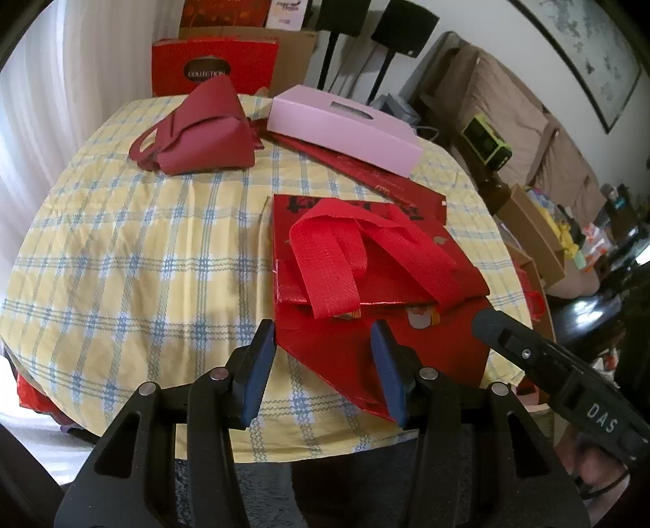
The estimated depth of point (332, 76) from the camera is 86.8 centimetres.
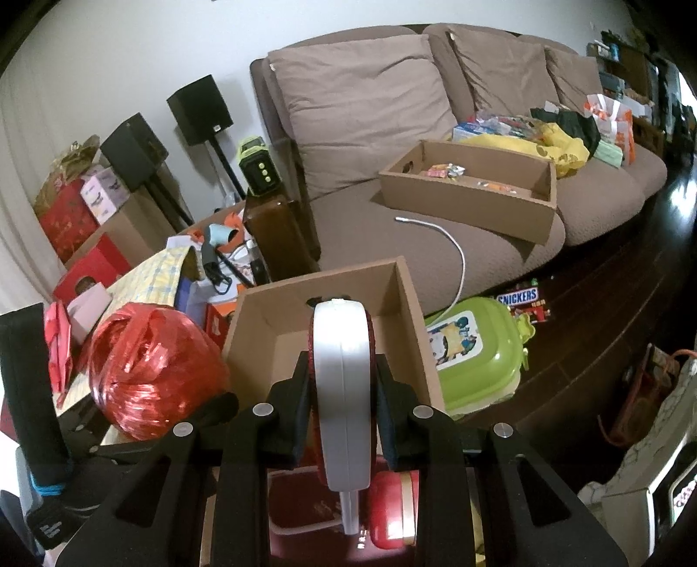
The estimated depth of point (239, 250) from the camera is 67.2 centimetres.
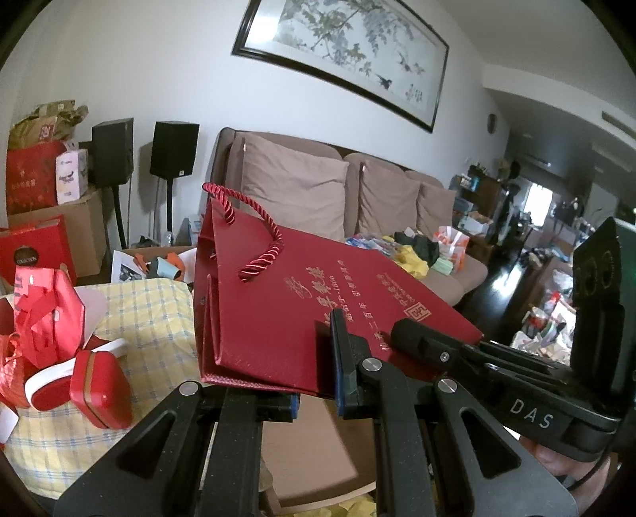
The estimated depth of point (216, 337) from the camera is 7.3 centimetres.
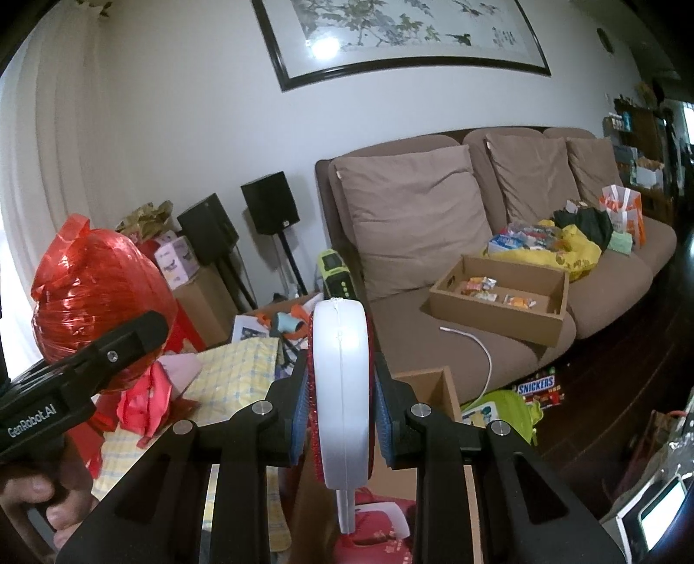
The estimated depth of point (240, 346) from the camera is 54.4 centimetres.
